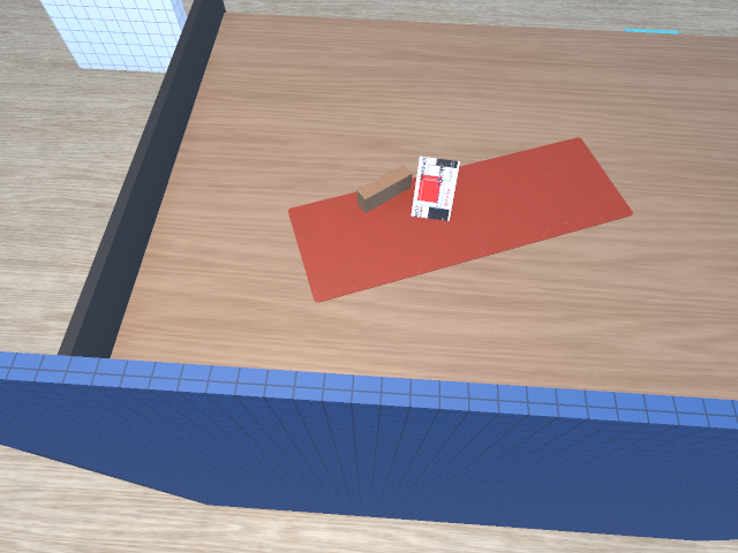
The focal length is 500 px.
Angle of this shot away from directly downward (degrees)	29°
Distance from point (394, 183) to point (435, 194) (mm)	82 millimetres
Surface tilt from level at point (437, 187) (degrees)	54°
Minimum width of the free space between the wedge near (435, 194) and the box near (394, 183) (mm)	9 millimetres
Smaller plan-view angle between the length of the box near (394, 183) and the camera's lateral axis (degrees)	35°
